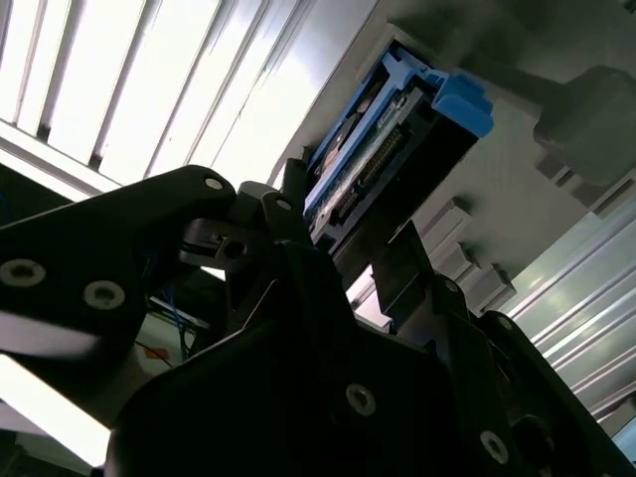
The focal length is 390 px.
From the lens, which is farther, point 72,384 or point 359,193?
point 359,193

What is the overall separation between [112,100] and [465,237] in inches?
10.71

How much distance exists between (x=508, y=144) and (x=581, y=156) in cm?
14.6

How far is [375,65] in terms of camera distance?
207mm

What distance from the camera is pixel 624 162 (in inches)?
4.86

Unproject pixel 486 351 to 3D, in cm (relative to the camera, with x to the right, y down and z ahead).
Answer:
(3.9, 2.7, 9.1)

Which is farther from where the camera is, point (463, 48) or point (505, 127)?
point (505, 127)

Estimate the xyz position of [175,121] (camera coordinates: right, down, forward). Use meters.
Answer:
(-0.099, -0.081, 0.275)

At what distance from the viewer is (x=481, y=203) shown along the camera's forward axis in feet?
0.926

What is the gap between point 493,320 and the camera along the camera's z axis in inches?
4.56

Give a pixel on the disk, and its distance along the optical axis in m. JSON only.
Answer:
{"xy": [383, 163], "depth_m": 0.121}

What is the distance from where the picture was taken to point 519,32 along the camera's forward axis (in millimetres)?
228

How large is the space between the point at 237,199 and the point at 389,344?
0.060 metres

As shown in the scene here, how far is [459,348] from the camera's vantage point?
87mm

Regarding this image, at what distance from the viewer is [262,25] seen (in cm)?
24.0

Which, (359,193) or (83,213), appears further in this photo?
(359,193)

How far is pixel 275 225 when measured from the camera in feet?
0.351

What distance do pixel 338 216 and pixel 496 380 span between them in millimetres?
70
